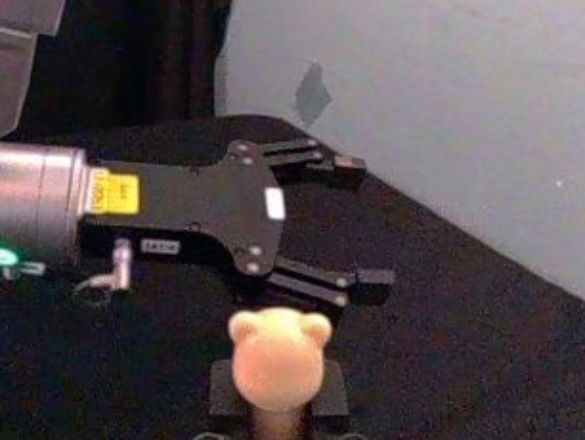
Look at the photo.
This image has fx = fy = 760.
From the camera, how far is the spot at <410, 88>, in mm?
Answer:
699 mm
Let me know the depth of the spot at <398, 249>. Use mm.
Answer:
627 mm
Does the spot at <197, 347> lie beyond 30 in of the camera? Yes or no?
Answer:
No
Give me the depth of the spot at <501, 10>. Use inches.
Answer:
23.2 in
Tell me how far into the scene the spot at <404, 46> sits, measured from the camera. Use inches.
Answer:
27.3 in
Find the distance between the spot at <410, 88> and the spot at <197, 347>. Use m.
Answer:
0.336 m
